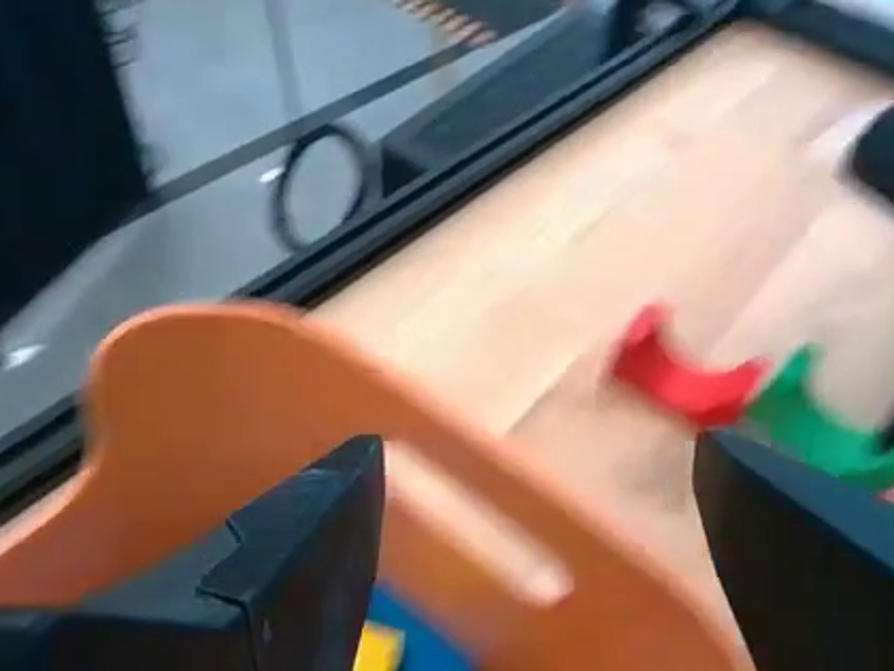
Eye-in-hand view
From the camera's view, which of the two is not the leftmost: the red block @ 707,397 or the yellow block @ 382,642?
the red block
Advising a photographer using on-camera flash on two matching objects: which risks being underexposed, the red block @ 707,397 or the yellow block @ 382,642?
the red block
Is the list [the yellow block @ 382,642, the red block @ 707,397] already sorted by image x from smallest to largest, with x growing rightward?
yes
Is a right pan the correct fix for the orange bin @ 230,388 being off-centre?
no
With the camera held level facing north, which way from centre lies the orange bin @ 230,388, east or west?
west
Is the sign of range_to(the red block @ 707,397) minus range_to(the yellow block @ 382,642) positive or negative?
positive
